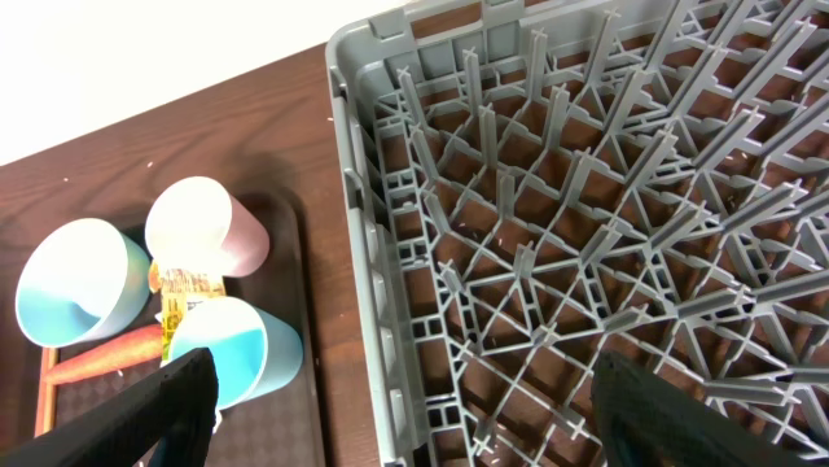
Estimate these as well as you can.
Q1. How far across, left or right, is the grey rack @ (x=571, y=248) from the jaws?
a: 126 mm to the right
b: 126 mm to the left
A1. a

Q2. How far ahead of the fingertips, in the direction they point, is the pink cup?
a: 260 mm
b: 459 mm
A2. a

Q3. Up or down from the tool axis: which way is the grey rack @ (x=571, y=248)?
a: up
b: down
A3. b

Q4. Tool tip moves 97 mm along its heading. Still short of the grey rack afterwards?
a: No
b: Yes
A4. b

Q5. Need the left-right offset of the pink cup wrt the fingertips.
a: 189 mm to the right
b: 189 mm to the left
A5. b

